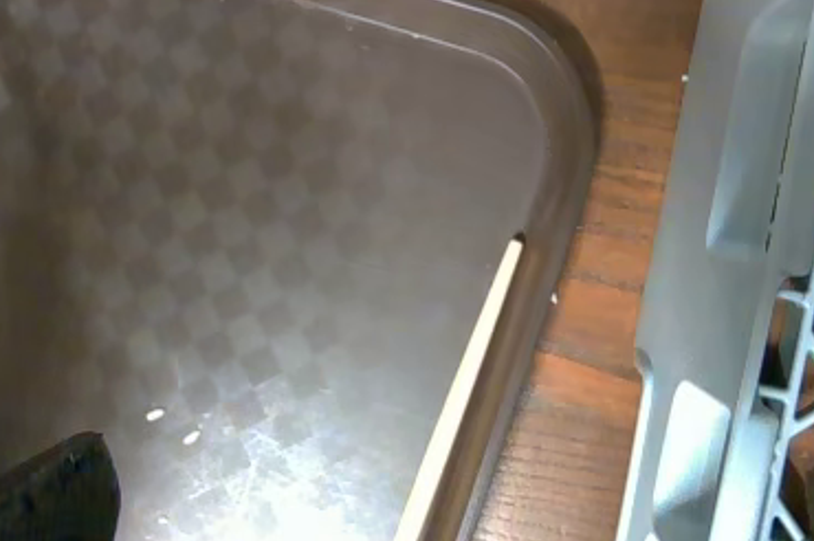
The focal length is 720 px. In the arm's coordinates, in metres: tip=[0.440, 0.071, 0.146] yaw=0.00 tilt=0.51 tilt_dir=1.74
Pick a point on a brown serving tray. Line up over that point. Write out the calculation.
Brown serving tray: pixel (163, 155)
Where the gripper would land: (496, 367)
Gap right in the image ≈ -0.120 m
Gap up in the image ≈ 0.074 m
Image right, in the arm's axes = (cos(yaw), sin(yaw)) = (cos(0.00), sin(0.00)) = (1.000, 0.000)
Image up, in the arm's axes = (-sin(yaw), cos(yaw)) = (0.000, 1.000)
Move = gap right · image right + gap up · image up = -0.120 · (1.000, 0.000) + 0.074 · (0.000, 1.000) = (-0.120, 0.074) m
Target = tip + move = (0.440, 0.071) + (-0.120, 0.074) = (0.320, 0.145) m
Distance to move = √((-0.120)² + 0.074²) = 0.141 m
Lined up already (within 0.02 m)? 0.141 ≥ 0.02, so no
